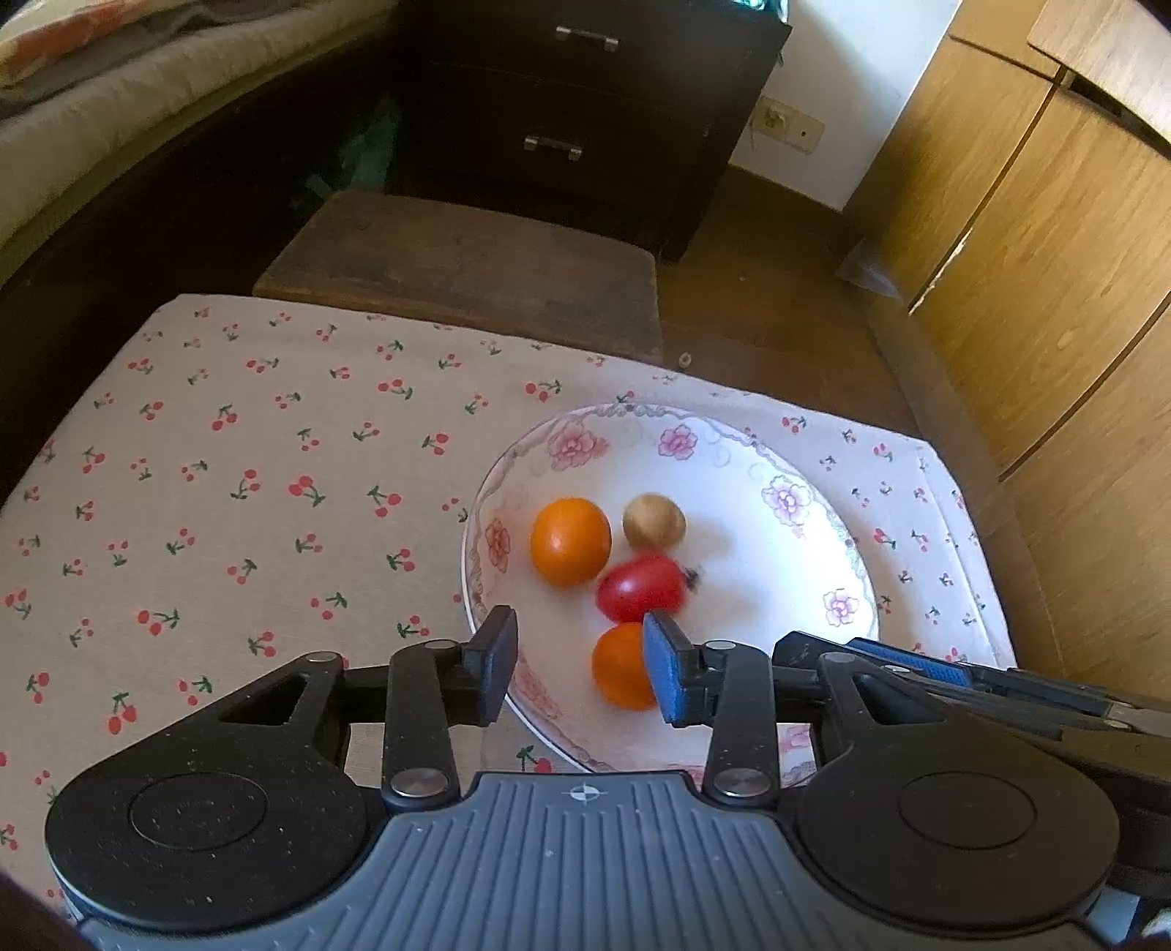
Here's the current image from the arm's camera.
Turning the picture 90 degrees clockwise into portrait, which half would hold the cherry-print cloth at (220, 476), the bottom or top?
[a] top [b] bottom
[a] top
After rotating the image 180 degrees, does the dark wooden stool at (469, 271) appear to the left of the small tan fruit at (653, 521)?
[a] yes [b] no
[b] no
